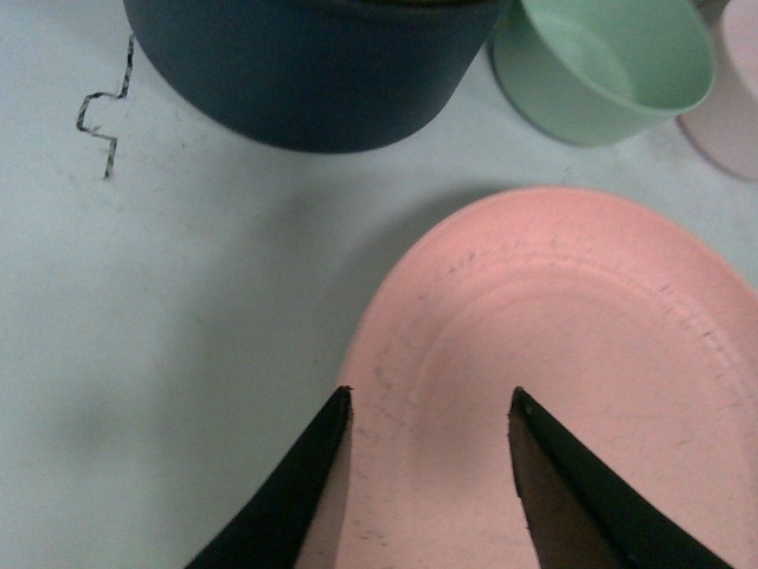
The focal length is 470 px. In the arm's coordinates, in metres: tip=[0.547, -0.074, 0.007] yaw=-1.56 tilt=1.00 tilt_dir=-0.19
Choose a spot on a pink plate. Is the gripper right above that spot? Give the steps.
Pink plate: pixel (564, 293)
Going straight down, the gripper lands at: (336, 440)
Error right in the image ≈ 0.098 m
Error up in the image ≈ 0.067 m
Image right, in the arm's axes = (cos(yaw), sin(yaw)) = (cos(-1.56), sin(-1.56)) = (0.011, -1.000)
Image up, in the arm's axes = (-sin(yaw), cos(yaw)) = (1.000, 0.011)
Move = error right * image right + error up * image up = 0.098 * (0.011, -1.000) + 0.067 * (1.000, 0.011) = (0.068, -0.097) m
Target = tip + move = (0.547, -0.074) + (0.068, -0.097) = (0.615, -0.171) m
Length of the move = sqrt(0.068^2 + (-0.097)^2) = 0.118 m
Lined up (within 0.02 m)? 0.118 >= 0.02, so no
